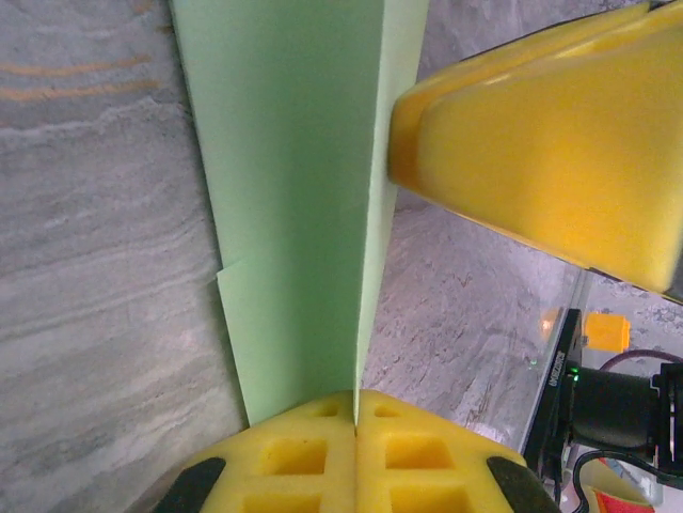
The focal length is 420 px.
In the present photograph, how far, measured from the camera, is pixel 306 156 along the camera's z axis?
3.01 inches

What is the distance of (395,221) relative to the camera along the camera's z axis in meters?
0.123

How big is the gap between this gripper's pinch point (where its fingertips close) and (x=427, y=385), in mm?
61

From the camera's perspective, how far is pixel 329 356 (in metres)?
0.088

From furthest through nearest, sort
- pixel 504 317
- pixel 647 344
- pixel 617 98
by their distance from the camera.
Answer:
pixel 647 344
pixel 504 317
pixel 617 98

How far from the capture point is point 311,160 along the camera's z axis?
0.077 metres

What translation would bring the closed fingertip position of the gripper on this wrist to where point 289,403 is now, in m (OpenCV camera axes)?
(-0.013, -0.005, -0.008)

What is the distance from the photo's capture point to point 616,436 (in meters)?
0.307

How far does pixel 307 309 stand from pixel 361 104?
0.040m

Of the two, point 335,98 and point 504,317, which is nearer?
point 335,98

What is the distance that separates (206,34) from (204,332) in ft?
0.159

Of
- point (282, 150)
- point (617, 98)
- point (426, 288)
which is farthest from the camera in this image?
point (426, 288)

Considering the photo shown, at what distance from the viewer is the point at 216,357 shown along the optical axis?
74 millimetres

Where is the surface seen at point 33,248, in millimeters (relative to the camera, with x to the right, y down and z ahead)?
(-39, -1, 51)

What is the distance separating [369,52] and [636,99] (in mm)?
42

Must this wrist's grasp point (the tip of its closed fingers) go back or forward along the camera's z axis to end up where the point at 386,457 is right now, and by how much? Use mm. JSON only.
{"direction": "back", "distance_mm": 23}

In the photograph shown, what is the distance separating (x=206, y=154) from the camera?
69 mm

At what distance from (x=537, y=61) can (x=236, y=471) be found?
0.075 meters

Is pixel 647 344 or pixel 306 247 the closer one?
pixel 306 247

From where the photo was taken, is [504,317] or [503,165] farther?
[504,317]

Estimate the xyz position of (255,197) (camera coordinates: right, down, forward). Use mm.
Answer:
(-16, -11, 74)

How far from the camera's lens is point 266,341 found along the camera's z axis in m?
0.080

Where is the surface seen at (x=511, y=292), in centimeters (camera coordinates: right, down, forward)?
(9.2, 2.0, 23.3)

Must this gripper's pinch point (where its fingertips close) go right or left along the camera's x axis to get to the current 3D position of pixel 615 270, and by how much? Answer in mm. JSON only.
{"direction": "right", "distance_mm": 37}

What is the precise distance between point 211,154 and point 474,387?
6.39 inches

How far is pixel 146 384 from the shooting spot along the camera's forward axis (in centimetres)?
6.4

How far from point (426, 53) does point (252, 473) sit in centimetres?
12.8
